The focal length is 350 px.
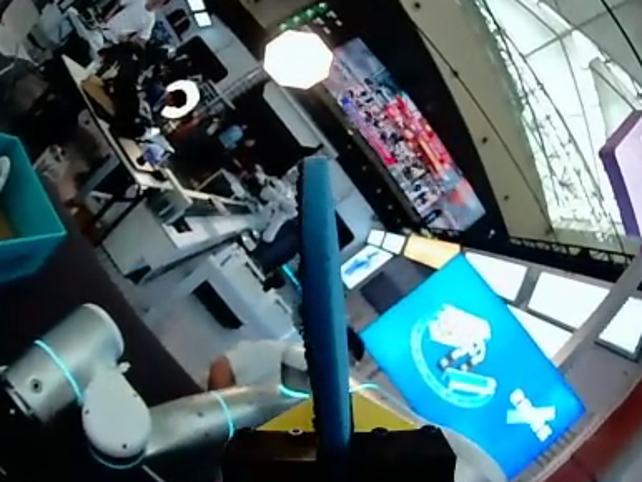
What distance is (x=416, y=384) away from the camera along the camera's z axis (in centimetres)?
146.1

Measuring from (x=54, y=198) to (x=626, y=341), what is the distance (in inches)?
137.79

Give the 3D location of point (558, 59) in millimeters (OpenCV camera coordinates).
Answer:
(3236, -2613, 3600)

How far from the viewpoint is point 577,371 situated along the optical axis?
208.5 centimetres

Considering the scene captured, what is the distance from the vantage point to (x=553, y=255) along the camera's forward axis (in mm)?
4693

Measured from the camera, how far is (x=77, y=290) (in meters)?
0.727

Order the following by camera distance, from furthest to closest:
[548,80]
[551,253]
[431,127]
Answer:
[431,127] > [551,253] > [548,80]

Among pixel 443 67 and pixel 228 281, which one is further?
pixel 443 67

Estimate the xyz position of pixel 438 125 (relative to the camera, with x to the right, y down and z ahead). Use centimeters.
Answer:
(205.3, -207.7, 578.0)

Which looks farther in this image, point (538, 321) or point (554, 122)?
point (554, 122)

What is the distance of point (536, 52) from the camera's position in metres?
3.877

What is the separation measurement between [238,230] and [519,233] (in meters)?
4.989

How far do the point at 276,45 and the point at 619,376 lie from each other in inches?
209.80

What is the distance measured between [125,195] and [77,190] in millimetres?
635

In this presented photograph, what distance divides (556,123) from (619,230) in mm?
1821

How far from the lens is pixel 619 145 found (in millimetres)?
1361

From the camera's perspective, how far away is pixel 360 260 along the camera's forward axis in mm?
6552

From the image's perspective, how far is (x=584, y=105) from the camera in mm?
3585

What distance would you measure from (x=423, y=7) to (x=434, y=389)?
5.459 metres

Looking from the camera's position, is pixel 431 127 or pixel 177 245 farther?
pixel 431 127

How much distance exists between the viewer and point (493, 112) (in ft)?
16.526

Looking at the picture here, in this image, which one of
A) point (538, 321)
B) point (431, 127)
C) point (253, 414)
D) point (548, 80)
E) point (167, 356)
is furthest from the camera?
point (431, 127)

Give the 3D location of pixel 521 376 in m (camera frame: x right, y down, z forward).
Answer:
(0.916, 0.617, 1.340)
